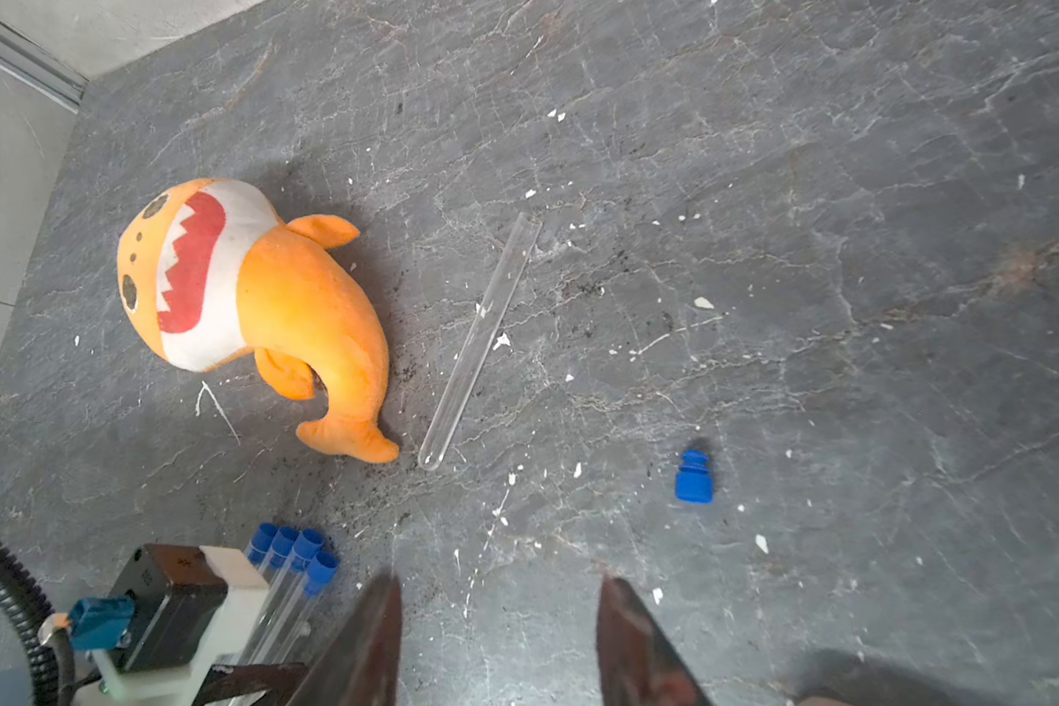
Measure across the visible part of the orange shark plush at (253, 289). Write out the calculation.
Actual size: about 18.4 cm
Opposite edges: (135, 218), (387, 369)
Size in the image = sqrt((387 - 135)^2 + (369 - 218)^2) = 294 px
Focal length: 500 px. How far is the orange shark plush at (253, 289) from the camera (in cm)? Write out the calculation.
Depth = focal length * actual size / size in the image = 500 * 18.4 / 294 = 31.3 cm
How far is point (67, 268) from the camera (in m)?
0.523
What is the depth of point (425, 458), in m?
0.280
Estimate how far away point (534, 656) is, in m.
0.238
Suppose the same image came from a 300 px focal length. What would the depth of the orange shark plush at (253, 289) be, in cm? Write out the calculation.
Depth = focal length * actual size / size in the image = 300 * 18.4 / 294 = 18.8 cm
